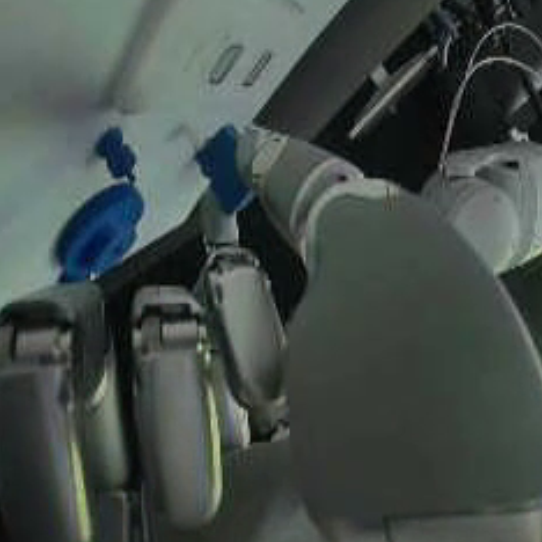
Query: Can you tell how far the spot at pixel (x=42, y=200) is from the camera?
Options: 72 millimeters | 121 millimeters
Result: 121 millimeters
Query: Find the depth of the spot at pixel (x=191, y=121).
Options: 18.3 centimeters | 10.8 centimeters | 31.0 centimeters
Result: 18.3 centimeters
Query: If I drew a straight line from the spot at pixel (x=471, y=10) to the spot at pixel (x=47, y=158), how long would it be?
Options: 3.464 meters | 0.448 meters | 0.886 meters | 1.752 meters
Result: 0.886 meters
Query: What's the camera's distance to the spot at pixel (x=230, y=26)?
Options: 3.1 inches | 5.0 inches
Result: 5.0 inches
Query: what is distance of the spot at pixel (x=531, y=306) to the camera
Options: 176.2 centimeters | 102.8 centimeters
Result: 176.2 centimeters
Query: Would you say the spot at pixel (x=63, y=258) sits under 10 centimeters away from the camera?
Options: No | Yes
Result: No
